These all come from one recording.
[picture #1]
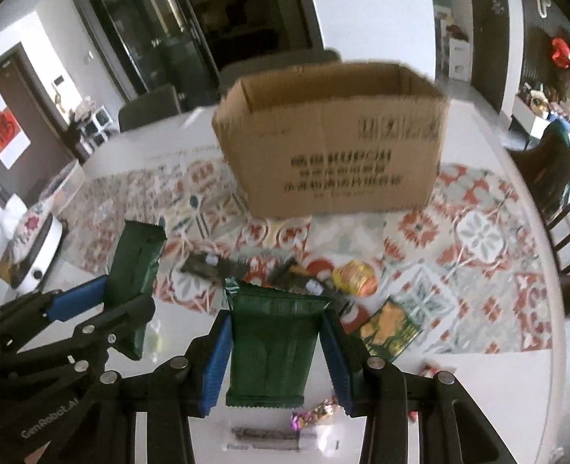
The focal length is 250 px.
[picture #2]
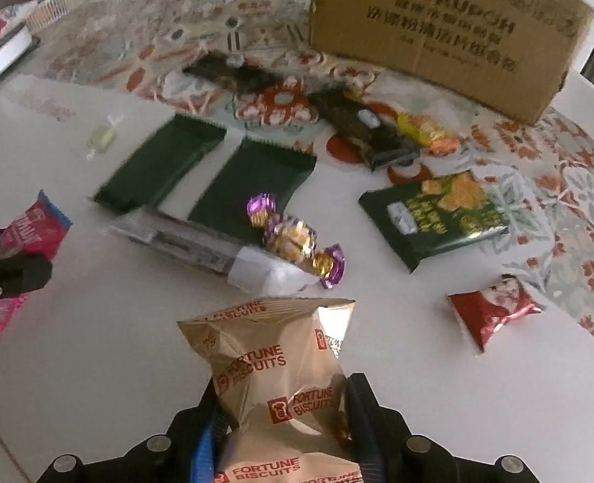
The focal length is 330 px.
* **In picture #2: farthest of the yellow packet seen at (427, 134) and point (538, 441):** yellow packet seen at (427, 134)
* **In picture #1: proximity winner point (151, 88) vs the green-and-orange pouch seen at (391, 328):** green-and-orange pouch seen at (391, 328)
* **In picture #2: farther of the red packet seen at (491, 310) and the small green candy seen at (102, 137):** small green candy
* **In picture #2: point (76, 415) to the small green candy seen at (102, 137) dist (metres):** 0.20
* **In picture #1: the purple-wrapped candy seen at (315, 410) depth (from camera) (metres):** 0.17
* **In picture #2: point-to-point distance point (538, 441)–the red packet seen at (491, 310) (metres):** 0.08
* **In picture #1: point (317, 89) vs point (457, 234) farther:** point (317, 89)
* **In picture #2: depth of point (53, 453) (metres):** 0.11
